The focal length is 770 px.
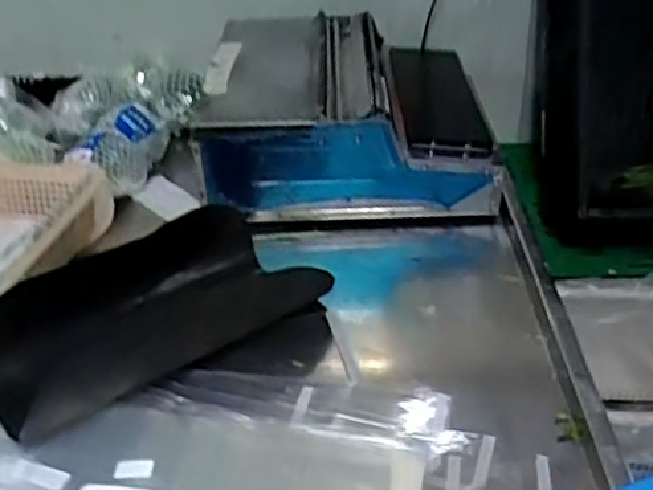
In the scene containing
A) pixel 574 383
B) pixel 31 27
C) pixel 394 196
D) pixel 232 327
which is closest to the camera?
pixel 574 383

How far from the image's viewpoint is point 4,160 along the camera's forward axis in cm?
106.6

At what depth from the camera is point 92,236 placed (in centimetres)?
105.4

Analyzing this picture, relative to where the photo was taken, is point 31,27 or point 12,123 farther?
point 31,27

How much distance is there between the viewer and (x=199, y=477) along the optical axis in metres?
0.714

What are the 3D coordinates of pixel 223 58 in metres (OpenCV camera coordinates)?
(-0.153, -0.275, 1.135)

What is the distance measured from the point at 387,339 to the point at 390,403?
23.1 cm

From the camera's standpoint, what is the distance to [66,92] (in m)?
1.240

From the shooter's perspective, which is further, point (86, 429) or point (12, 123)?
point (12, 123)

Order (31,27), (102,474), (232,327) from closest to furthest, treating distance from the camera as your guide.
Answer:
(102,474) → (232,327) → (31,27)

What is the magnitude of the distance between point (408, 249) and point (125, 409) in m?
0.459

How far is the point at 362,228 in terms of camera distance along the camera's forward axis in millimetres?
1090

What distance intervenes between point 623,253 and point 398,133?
20.14 inches

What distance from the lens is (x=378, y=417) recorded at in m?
0.792

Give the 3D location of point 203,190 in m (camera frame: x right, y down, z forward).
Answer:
(-0.168, -0.075, 1.045)

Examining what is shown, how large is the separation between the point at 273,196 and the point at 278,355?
0.264m

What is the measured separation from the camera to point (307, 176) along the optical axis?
40.89 inches

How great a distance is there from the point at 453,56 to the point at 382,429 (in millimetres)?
819

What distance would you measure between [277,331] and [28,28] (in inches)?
29.05

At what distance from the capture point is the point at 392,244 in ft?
3.520

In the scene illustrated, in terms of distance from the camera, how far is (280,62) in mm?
1108

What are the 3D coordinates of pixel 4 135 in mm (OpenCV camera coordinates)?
(-460, -156, 1100)

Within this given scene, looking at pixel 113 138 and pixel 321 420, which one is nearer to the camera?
pixel 321 420
